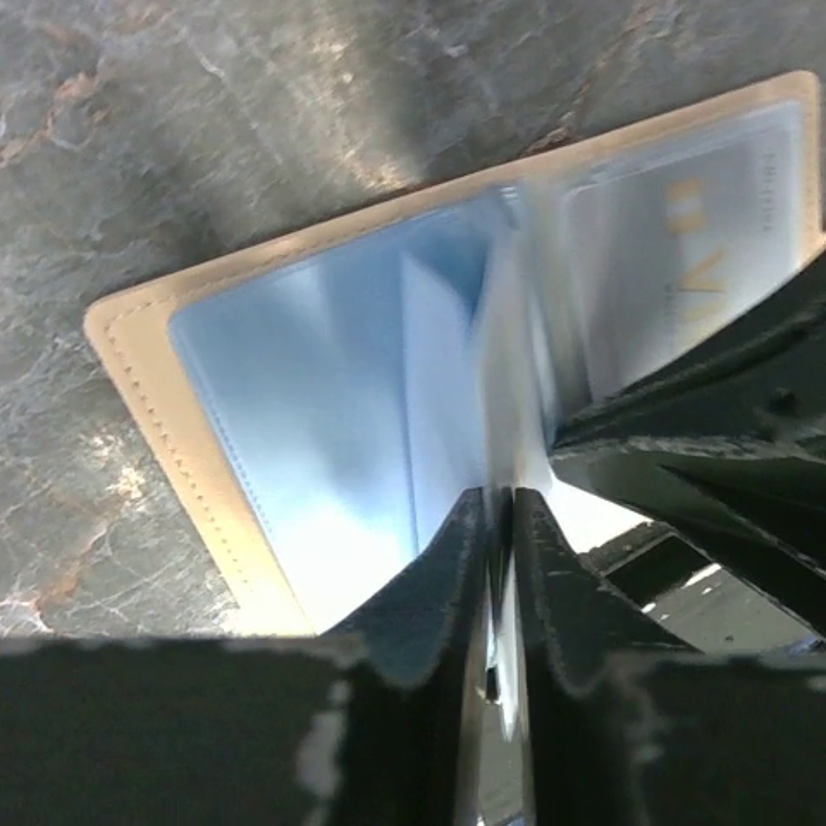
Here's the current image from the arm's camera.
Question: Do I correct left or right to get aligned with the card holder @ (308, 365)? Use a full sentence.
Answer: The card holder @ (308, 365) lies to the gripper's left.

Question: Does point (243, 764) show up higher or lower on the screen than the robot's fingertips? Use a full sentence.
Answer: Point (243, 764) is lower in the image.

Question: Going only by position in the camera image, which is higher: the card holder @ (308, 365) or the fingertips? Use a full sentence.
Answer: The card holder @ (308, 365) is higher in the camera image.

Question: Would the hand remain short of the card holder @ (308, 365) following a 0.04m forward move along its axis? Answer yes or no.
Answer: no

